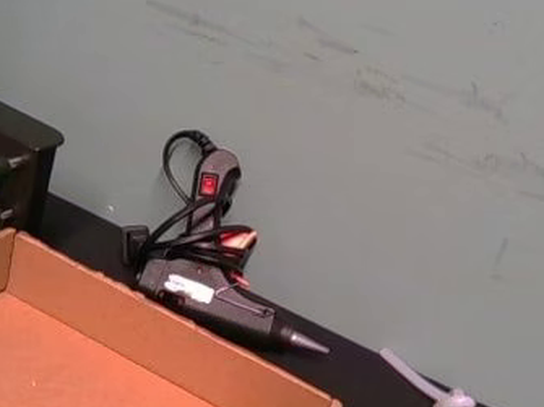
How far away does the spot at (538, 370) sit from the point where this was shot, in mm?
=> 385
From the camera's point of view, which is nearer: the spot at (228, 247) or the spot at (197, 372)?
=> spot at (197, 372)
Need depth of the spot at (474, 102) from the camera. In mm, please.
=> 356
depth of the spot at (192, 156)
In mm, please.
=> 433
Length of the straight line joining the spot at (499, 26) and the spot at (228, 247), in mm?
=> 199
